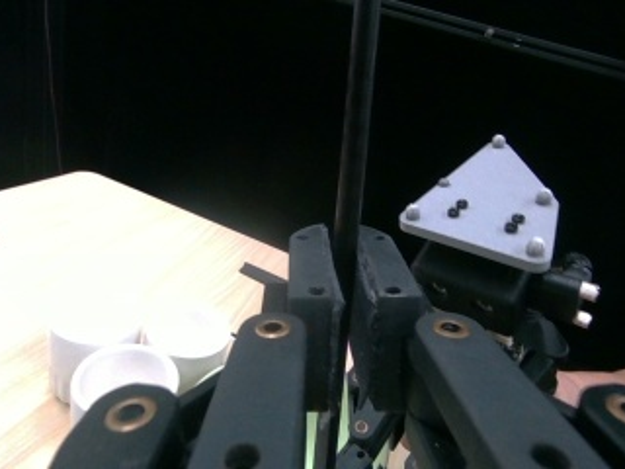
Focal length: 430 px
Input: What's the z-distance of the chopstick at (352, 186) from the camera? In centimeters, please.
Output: 9.2
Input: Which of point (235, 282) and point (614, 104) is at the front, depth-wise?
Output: point (235, 282)
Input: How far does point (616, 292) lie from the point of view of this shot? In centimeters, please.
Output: 106.6
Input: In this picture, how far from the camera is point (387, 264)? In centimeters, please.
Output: 8.9
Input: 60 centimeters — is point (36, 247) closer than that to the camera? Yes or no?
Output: Yes.
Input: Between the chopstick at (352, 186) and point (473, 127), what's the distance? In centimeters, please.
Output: 108.4
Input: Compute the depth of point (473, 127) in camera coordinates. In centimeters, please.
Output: 106.9
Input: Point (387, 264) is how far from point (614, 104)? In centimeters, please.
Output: 114.1
